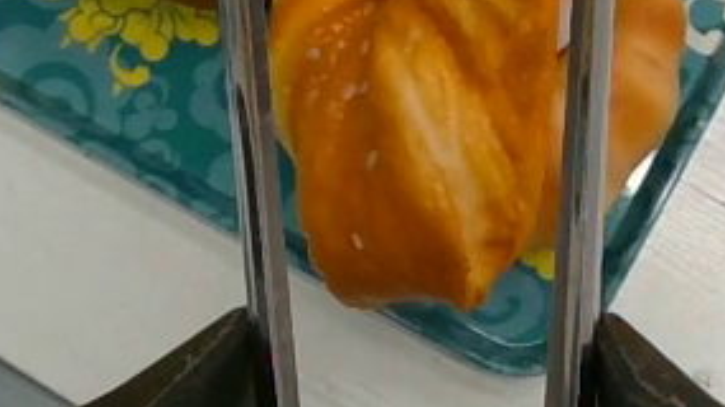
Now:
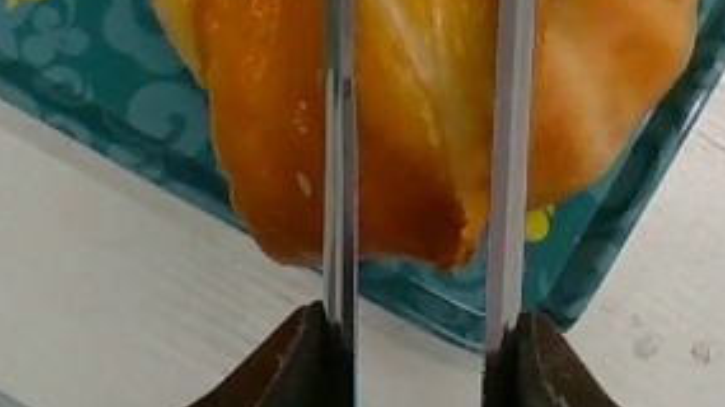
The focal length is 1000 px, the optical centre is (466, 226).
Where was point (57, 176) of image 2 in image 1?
[148, 231]
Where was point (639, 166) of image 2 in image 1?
[636, 213]
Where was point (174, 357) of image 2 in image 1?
hidden
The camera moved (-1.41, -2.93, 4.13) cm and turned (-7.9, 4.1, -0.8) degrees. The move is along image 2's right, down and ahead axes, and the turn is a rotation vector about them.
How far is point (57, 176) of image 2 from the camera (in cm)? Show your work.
Match in image 1: (148, 231)
Lens distortion: small
With the camera's turn undone = (148, 231) rotated by (7.9, -4.1, 0.8) degrees = (65, 85)
Shift in y = 85 − 176 = -91 px
Pixels from centre = 85 − 226 = -141 px
Depth = (focal length × move down − pixels from centre × move ahead) ÷ shift = (1000 × (-2.93) − (-141) × 4.13) ÷ (-91) = (-2930 − (-582.33)) ÷ (-91) = -2347.67 ÷ (-91) = 25.8 cm
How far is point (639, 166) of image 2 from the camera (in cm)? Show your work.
Match in image 1: (636, 213)
Lens distortion: small
With the camera's turn undone = (636, 213) rotated by (7.9, -4.1, 0.8) degrees = (566, 77)
Shift in y = 77 − 166 = -89 px
Pixels from centre = 77 − 226 = -149 px
Depth = (focal length × move down − pixels from centre × move ahead) ÷ shift = (1000 × (-2.93) − (-149) × 4.13) ÷ (-89) = (-2930 − (-615.37)) ÷ (-89) = -2314.63 ÷ (-89) = 26.0 cm
